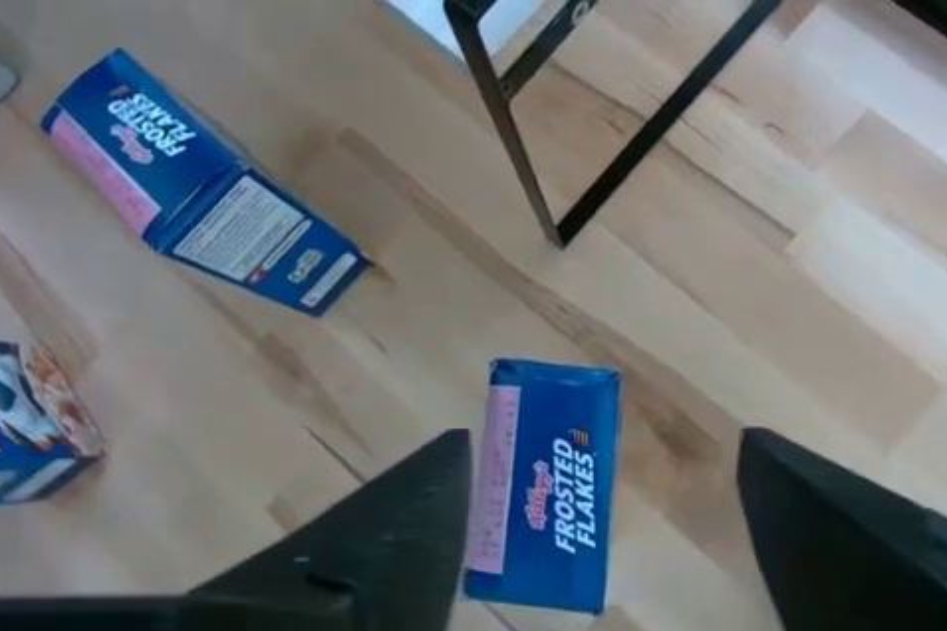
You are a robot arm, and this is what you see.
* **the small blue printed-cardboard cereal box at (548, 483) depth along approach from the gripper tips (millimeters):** 63
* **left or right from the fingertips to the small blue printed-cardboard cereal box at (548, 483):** left
